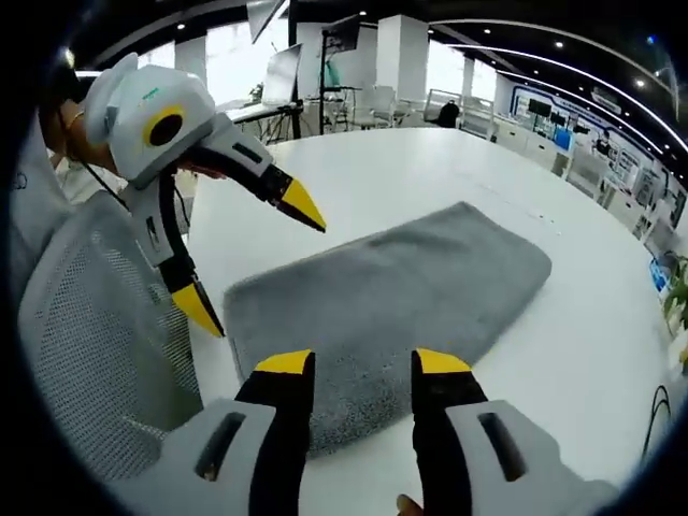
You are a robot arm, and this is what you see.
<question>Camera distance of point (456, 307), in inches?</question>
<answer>8.1 in.</answer>
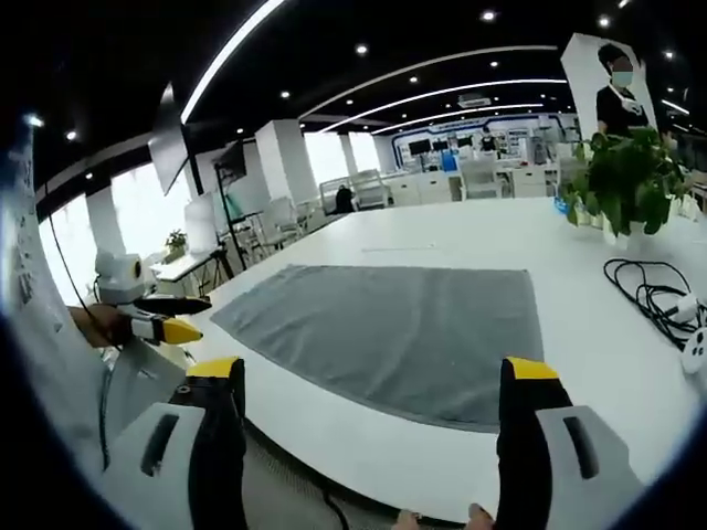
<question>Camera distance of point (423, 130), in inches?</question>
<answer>219.1 in.</answer>
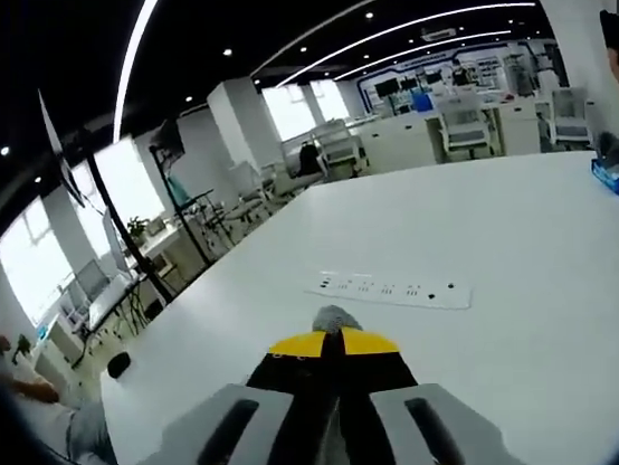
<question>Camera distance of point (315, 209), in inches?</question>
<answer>32.5 in.</answer>
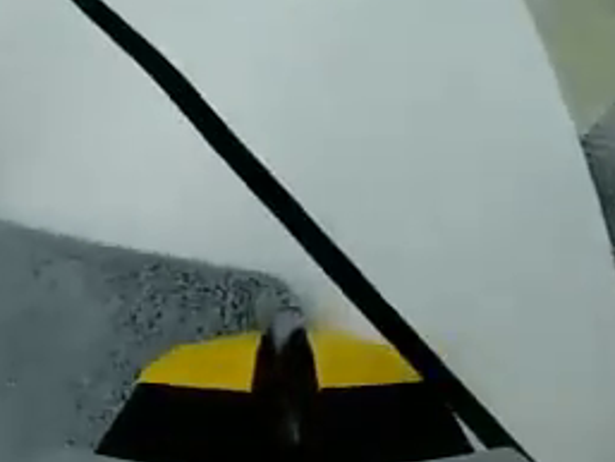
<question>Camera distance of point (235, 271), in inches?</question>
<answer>5.8 in.</answer>
